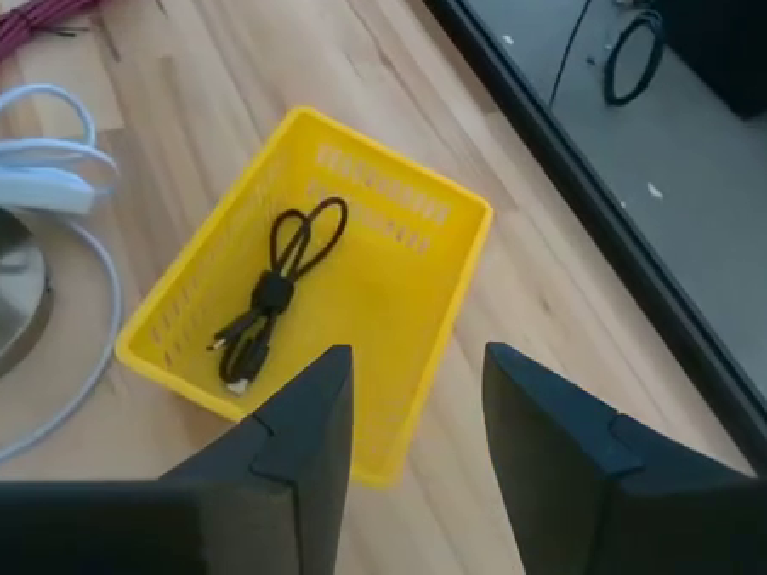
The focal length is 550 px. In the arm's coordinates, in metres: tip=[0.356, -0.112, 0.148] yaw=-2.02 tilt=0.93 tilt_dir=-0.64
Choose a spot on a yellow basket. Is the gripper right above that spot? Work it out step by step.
Yellow basket: at (378, 300)
Going straight down, the gripper lands at: (305, 496)
Gap right in the picture ≈ 0.033 m
Gap up in the picture ≈ 0.100 m
Picture right, in the arm's axes = (cos(yaw), sin(yaw)) = (cos(-2.02), sin(-2.02)) = (-0.434, -0.901)
Picture up, in the arm's axes = (-sin(yaw), cos(yaw)) = (0.901, -0.434)
Move = gap right × picture right + gap up × picture up = 0.033 × (-0.434, -0.901) + 0.100 × (0.901, -0.434) = (0.076, -0.073) m
Target = tip + move = (0.356, -0.112) + (0.076, -0.073) = (0.432, -0.185) m
Length of the move = √(0.076² + (-0.073)²) = 0.105 m
Lined up (within 0.02 m)? 0.105 ≥ 0.02, so no
